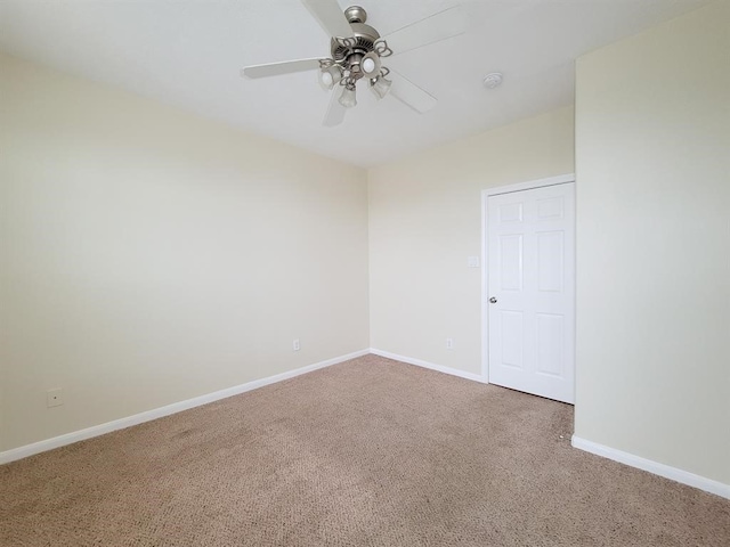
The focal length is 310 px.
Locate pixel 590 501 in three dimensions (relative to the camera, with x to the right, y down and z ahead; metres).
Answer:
(1.14, 1.16, 1.56)

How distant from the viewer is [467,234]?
327cm

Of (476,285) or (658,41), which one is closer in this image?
(658,41)

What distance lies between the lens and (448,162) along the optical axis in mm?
3391

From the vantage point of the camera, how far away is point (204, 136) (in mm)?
2740

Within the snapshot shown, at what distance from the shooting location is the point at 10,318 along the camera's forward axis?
1.93 m

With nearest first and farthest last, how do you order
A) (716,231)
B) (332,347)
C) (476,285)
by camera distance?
(716,231)
(476,285)
(332,347)

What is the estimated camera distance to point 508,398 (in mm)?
2797

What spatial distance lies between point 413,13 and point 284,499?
263 cm

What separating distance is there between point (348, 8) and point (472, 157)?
6.85ft

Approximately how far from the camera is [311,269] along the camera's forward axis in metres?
3.57

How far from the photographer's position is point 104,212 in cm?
224

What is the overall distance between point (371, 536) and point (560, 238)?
2607 mm

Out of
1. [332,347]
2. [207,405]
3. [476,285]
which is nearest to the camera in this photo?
[207,405]

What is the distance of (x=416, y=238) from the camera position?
12.1 ft

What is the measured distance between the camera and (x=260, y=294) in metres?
3.13

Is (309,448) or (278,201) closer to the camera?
(309,448)

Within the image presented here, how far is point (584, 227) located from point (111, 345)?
11.2ft

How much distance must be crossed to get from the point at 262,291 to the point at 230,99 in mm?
1715

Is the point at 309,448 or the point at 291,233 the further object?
the point at 291,233

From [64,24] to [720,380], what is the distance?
3.96 m

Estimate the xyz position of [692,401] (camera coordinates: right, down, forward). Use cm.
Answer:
(177, 69, 166)

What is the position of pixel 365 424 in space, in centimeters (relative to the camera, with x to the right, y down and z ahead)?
(0, 116, 236)
